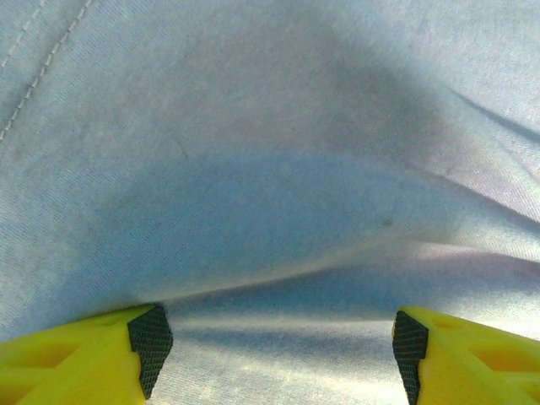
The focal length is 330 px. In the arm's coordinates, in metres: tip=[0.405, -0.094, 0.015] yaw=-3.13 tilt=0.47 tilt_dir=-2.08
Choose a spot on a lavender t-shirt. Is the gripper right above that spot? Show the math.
Lavender t-shirt: pixel (270, 169)
Going straight down, the gripper lands at: (269, 313)
Gap right in the image ≈ 0.001 m
Gap up in the image ≈ 0.044 m
Image right, in the arm's axes = (cos(yaw), sin(yaw)) = (cos(-3.13), sin(-3.13)) = (-1.000, -0.012)
Image up, in the arm's axes = (-sin(yaw), cos(yaw)) = (0.012, -1.000)
Move = gap right × image right + gap up × image up = 0.001 × (-1.000, -0.012) + 0.044 × (0.012, -1.000) = (0.000, -0.044) m
New position = tip + move = (0.405, -0.094) + (0.000, -0.044) = (0.405, -0.138) m
Length of the move = √(0.000² + (-0.044)²) = 0.044 m
Lined up (within 0.02 m)? 0.044 ≥ 0.02, so no
